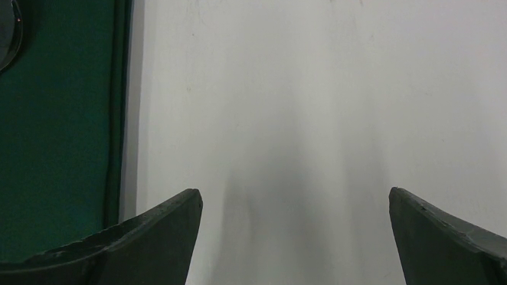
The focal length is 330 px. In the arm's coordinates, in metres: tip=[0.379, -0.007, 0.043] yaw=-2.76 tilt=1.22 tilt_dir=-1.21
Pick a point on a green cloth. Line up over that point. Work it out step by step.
Green cloth: at (49, 111)
Spot straight below the gripper: (290, 207)
Offset right in the image ≈ -0.133 m
Offset up in the image ≈ 0.049 m
Image right, in the arm's axes = (cos(yaw), sin(yaw)) = (cos(-2.76), sin(-2.76)) = (-0.928, -0.372)
Image up, in the arm's axes = (-sin(yaw), cos(yaw)) = (0.372, -0.928)
Move = offset right · image right + offset up · image up = -0.133 · (-0.928, -0.372) + 0.049 · (0.372, -0.928) = (0.142, 0.004) m
Target = tip + move = (0.379, -0.007) + (0.142, 0.004) = (0.521, -0.003) m
Length of the move = √(0.142² + 0.004²) = 0.142 m
Lined up before moving (within 0.02 m)? 0.142 ≥ 0.02, so no
